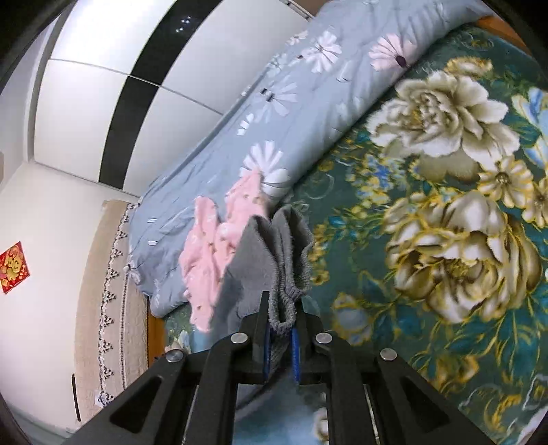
- From the camera, how far is the surface at (129,167) (metres)?
- 1.509 metres.
- From the camera, how far is the surface at (412,123) (metres)?
- 0.285 metres.
- From the camera, how far is the surface at (206,81) (metres)?
- 1.089 metres.
- From the camera, how far is the surface at (147,253) (metres)?
- 1.041 metres.
